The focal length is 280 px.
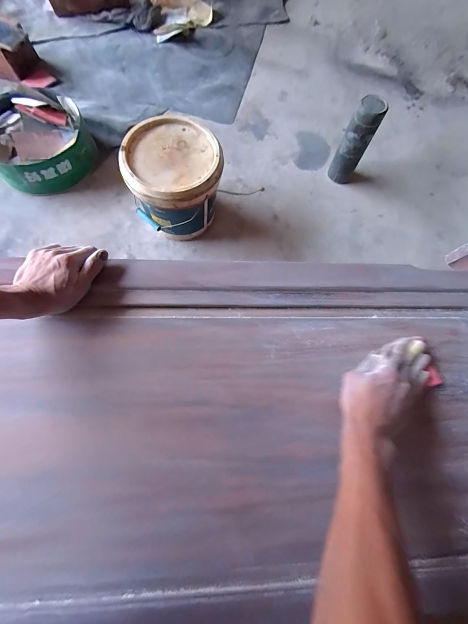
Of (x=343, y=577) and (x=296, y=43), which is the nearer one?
(x=343, y=577)

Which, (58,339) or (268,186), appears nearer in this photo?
(58,339)

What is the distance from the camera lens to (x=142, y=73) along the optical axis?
2.947ft

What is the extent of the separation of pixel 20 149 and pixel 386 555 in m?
1.028

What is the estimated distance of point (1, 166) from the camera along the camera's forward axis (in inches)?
27.14

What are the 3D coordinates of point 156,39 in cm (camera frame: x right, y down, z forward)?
(-25.5, -90.1, 91.8)

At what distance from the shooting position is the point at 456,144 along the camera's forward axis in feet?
2.891

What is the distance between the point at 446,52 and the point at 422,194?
642mm

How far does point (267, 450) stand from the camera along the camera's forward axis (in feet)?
1.251

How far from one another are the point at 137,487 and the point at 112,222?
642 mm

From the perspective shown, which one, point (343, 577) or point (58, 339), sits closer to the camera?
point (343, 577)

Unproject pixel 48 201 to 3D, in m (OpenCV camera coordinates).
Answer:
(-0.499, -0.296, 0.746)

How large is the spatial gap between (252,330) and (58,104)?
0.846 metres

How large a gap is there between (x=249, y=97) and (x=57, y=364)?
3.208ft

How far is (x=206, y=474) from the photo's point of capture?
14.54 inches

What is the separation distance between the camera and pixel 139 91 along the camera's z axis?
0.852 metres

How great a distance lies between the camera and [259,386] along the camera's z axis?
404 millimetres

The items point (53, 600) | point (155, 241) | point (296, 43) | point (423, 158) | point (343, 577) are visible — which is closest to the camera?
point (343, 577)

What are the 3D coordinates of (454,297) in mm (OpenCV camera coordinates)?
(362, -23, 457)

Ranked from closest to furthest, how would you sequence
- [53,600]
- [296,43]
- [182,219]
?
[53,600], [182,219], [296,43]

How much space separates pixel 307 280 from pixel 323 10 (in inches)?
47.91

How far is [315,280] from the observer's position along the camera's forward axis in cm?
44.6

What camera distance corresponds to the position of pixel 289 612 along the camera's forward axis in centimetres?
33.1
